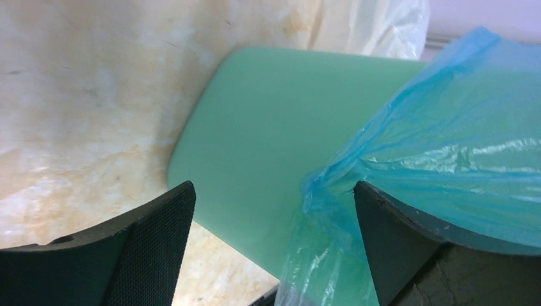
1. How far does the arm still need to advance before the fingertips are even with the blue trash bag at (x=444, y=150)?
approx. 1.3cm
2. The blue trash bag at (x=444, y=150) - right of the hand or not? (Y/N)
Y
